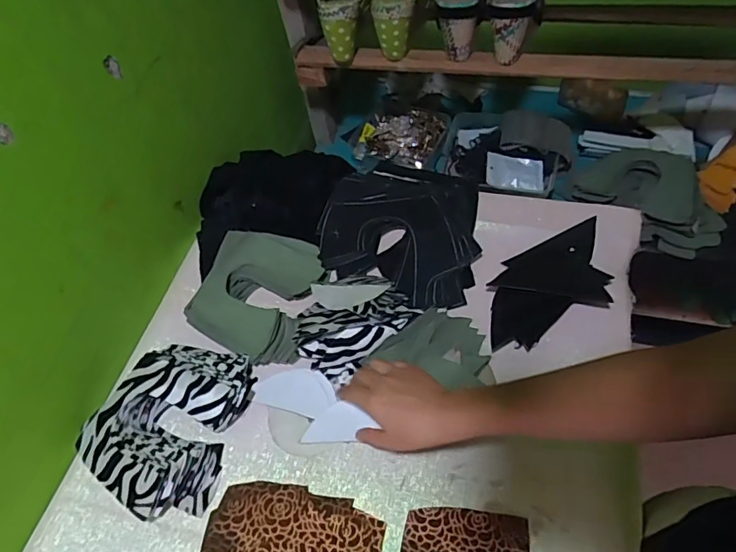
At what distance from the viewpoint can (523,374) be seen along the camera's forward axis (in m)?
0.580

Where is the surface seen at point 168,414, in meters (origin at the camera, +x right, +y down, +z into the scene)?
(-0.239, 0.165, 0.598)

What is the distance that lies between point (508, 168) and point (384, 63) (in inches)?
10.89

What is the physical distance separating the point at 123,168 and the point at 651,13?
82.0cm

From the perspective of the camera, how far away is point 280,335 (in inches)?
24.16

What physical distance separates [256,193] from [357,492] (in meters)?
0.427

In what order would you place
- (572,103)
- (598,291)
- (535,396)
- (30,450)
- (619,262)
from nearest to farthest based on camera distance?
(535,396) < (30,450) < (598,291) < (619,262) < (572,103)

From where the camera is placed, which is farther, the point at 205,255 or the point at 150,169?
the point at 205,255

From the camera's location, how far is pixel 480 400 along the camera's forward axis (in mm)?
454

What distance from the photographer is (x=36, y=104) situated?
45.9cm

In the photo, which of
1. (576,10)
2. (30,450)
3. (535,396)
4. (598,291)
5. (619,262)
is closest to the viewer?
(535,396)

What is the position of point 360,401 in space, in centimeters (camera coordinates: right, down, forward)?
(-0.7, 12.6, 50.0)

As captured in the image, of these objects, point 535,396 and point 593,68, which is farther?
point 593,68

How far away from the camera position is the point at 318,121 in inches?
39.44

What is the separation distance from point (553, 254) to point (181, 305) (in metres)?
0.511

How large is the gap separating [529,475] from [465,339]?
158mm

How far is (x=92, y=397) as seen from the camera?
584 mm

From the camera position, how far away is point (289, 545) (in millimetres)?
497

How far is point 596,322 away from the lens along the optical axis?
60.8cm

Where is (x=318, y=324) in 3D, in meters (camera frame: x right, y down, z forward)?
(-0.061, 0.058, 0.601)

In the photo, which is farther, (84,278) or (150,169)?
(150,169)

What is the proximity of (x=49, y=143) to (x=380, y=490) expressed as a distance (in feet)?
1.589

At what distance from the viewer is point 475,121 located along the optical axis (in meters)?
0.942
